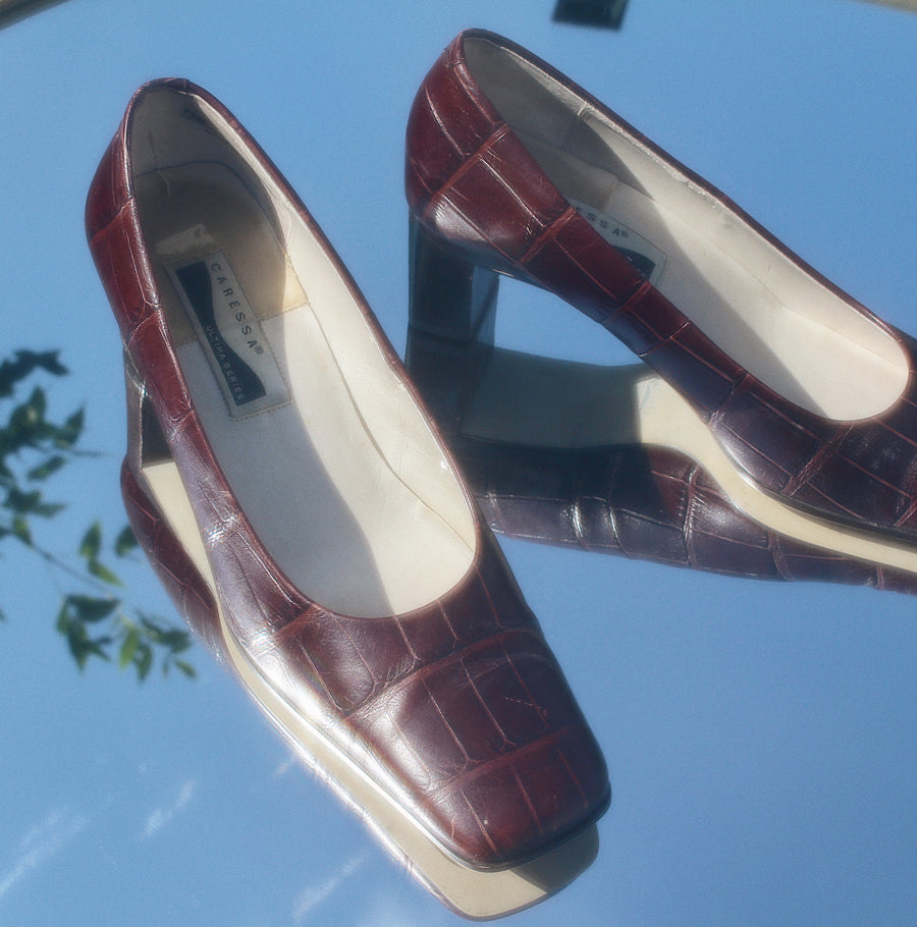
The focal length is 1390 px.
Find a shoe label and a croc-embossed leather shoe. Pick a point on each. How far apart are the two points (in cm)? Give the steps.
Shoe label: pixel (229, 335), depth ≈ 42.0 cm
Croc-embossed leather shoe: pixel (325, 501), depth ≈ 41.1 cm
Difference in the image plane ≈ 5.8 cm
Depth difference = 42.0 - 41.1 = 0.9 cm
Total distance = sqrt(difference in the image plane^2 + depth difference^2) = sqrt(5.8^2 + 0.9^2) = 5.9 cm
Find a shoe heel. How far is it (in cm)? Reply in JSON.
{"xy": [447, 324], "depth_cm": 41.5}
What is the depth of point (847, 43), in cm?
47.7
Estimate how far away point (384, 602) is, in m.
0.385
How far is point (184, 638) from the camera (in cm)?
39.4
